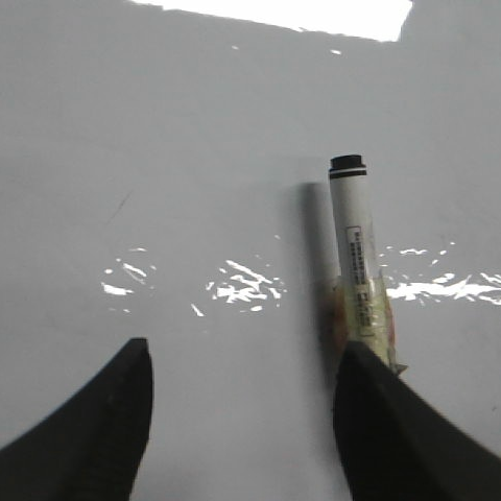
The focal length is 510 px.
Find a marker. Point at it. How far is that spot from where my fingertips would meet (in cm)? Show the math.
Where the fingertips would meet: at (247, 376), depth ≈ 11.6 cm
Marker: at (358, 256), depth ≈ 21.1 cm
Forward = object depth − fingertip depth = 21.1 − 11.6 = 9.5 cm
Right of the fingertips ≈ 4.5 cm
Down from the fingertips ≈ -2.2 cm
Distance = √(forward² + right² + down²) = √(9.5² + 4.5² + (-2.2)²) = 10.7 cm
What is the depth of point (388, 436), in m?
0.08
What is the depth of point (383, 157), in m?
0.25
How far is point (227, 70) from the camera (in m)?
0.23
